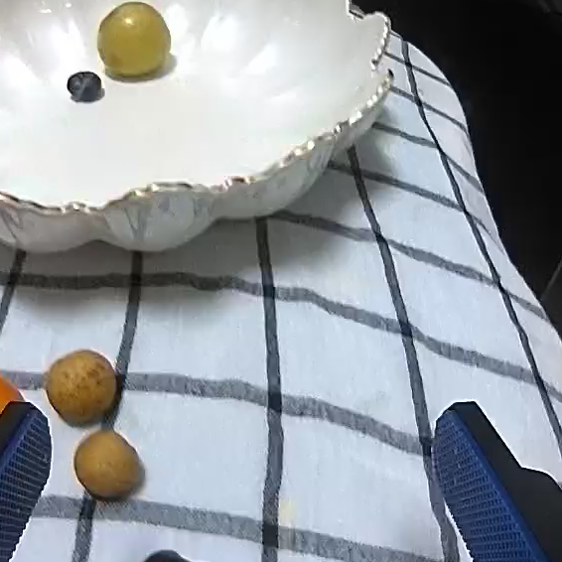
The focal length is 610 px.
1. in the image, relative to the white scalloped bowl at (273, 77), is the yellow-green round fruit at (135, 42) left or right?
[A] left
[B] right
A
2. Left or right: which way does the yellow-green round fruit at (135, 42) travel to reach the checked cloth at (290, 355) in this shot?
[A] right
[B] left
A
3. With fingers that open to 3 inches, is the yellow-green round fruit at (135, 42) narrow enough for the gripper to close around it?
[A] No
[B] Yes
B
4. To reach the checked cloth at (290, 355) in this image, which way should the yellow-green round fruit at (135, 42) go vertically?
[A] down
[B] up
A
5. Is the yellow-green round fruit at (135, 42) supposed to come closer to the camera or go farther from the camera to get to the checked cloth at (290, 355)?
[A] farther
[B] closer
B
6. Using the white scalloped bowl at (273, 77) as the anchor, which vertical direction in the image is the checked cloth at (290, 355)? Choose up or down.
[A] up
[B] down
B
